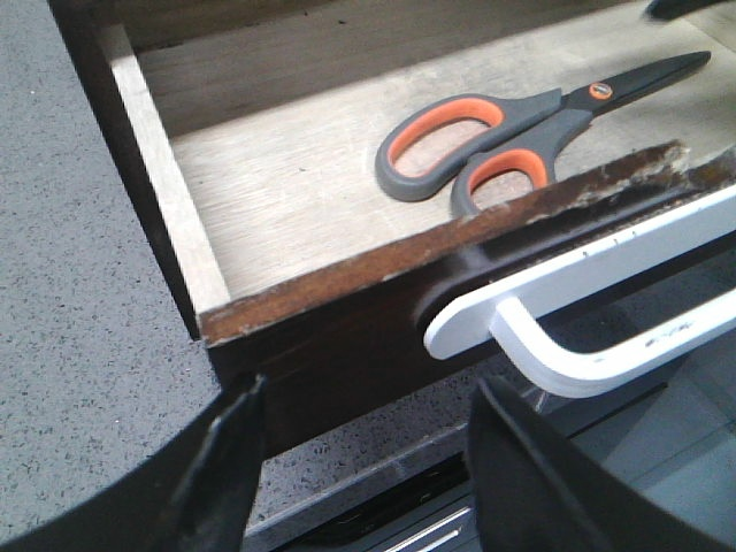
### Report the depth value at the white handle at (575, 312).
about 7.4in

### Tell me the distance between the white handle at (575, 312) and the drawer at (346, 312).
about 3.6in

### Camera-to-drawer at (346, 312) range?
about 5.2in

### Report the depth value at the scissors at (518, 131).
about 10.5in

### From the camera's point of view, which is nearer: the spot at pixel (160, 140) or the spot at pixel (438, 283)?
the spot at pixel (438, 283)

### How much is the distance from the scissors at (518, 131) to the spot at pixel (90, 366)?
about 10.4in

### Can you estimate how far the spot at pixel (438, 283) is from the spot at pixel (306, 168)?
about 5.4in

